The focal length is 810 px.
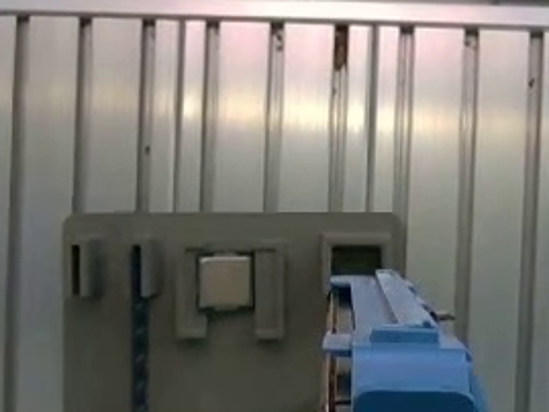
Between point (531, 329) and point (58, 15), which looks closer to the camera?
point (531, 329)

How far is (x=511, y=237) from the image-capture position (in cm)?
48.9

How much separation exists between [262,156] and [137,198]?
0.08m

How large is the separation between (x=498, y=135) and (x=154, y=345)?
0.25 m

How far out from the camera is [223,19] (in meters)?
0.51

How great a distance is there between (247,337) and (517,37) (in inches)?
9.73

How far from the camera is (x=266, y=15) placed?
50.6 centimetres

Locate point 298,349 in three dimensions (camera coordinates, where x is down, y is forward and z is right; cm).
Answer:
(8.7, 49.2, 1.6)

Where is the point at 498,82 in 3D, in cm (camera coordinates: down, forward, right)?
(-7.6, 49.1, 13.9)

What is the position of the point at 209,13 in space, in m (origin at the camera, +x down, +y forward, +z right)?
(-0.119, 0.509, -0.040)

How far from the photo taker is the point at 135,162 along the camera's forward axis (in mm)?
513

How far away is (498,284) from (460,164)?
78 mm

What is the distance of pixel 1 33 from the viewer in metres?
0.52

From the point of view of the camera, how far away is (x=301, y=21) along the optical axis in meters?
0.51

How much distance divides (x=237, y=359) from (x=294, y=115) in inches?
6.06

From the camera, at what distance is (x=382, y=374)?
117 millimetres

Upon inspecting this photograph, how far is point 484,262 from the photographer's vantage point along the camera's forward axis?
490mm

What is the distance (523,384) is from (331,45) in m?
0.24

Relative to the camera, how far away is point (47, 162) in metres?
0.52
